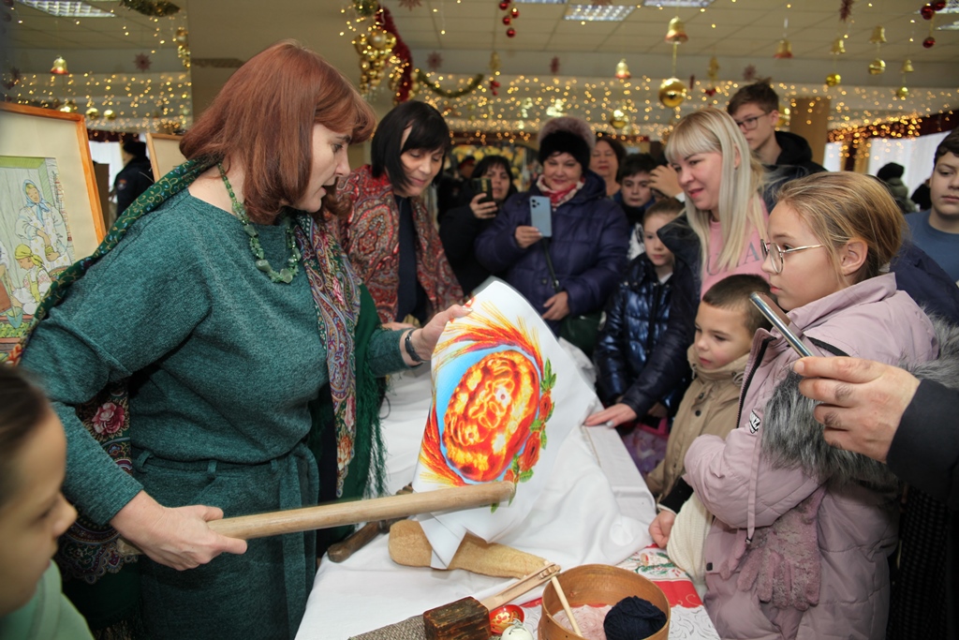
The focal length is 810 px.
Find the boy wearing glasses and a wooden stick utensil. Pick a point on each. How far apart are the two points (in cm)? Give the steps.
Boy wearing glasses: at (764, 131), depth ≈ 252.6 cm
Wooden stick utensil: at (353, 513), depth ≈ 119.4 cm
Offset across the image ≈ 138.6 cm
Depth offset = 252.6 - 119.4 = 133.2 cm
Total distance = √(offset across the image² + depth offset²) = √(138.6² + 133.2²) = 192.2 cm
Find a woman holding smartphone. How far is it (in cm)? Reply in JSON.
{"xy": [573, 231], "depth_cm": 270.0}
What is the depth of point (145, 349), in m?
1.21
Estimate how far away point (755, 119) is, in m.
2.52
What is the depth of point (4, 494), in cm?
84.4
